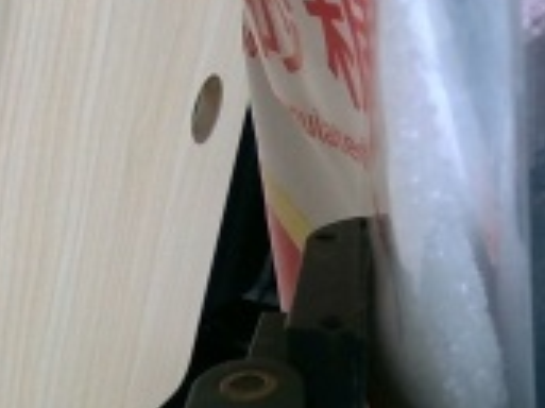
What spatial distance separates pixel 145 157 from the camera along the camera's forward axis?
0.427 m

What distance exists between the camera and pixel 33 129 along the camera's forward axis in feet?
1.043

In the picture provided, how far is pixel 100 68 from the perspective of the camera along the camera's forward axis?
1.164ft

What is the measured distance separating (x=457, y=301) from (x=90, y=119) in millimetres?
312

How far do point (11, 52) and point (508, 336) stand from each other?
0.264 metres

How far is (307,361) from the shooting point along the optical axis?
0.251ft

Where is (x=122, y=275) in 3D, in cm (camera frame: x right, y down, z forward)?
(-9.0, 4.5, 44.5)

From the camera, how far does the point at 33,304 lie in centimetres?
35.8

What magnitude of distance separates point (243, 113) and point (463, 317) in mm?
510

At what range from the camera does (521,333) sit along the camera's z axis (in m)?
0.067

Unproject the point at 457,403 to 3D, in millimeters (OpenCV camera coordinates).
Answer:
(20, 22, 73)

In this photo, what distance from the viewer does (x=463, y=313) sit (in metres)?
0.070

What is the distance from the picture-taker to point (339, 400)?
76 mm

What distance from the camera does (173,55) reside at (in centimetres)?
42.4

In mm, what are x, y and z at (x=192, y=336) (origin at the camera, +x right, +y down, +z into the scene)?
(-66, 115, 613)

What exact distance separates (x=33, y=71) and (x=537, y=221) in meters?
0.278

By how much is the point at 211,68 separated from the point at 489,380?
0.433 meters
